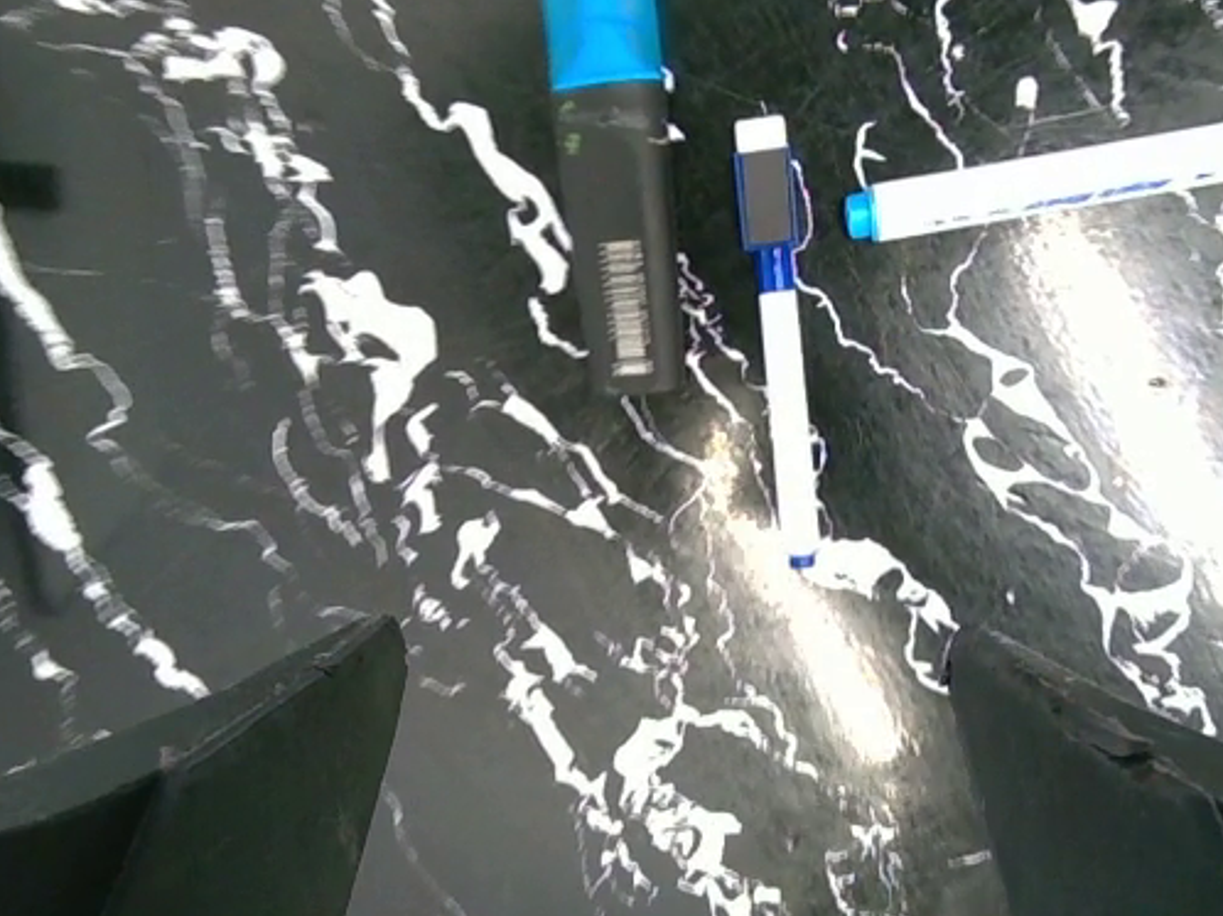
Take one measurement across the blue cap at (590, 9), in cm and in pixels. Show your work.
Actual span ≈ 2.6 cm
Opposite edges: (544, 14), (656, 2)
Span in pixels = √((656 - 544)² + (14 - 2)²) = 113 px
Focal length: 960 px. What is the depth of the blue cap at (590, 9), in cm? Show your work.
Depth = focal length × actual span / span in pixels = 960 × 2.6 / 113 = 22.1 cm
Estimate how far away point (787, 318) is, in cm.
23.6
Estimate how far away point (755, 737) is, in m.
0.273
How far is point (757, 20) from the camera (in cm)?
22.7
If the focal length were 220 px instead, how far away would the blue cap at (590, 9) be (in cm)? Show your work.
Depth = focal length × actual span / span in pixels = 220 × 2.6 / 113 = 5.1 cm
